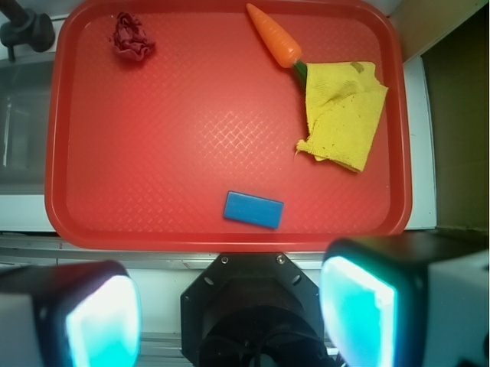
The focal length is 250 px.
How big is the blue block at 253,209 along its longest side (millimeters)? approximately 62 mm
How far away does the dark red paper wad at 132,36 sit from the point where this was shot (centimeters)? approximately 26.5 cm
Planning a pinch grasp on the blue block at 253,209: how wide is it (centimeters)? approximately 3.0 cm
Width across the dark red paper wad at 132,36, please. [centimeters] approximately 3.7 cm
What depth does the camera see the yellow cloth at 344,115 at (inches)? approximately 11.0 in
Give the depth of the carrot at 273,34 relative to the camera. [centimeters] approximately 28.0 cm
